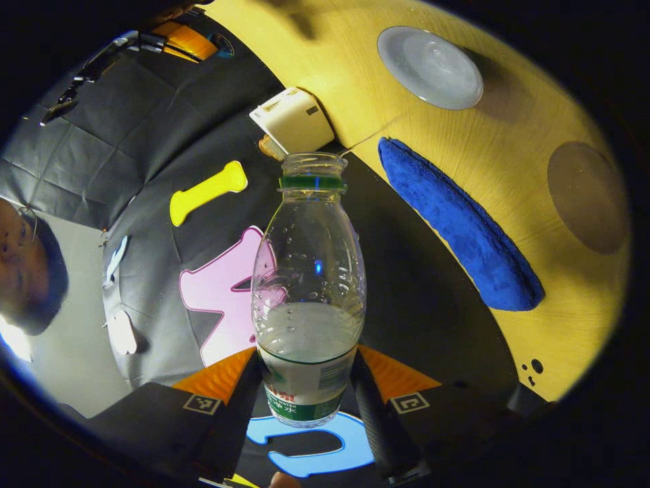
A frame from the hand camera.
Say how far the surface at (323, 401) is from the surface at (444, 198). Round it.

33 cm

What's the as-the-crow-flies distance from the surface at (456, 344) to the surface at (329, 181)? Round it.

40 cm

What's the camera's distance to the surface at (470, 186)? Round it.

25 cm

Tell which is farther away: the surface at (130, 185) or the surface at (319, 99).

The surface at (130, 185)

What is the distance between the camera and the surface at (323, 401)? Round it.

10 cm

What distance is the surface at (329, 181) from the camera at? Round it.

9 cm

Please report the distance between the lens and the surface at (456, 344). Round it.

30 cm

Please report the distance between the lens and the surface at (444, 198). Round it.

30 cm

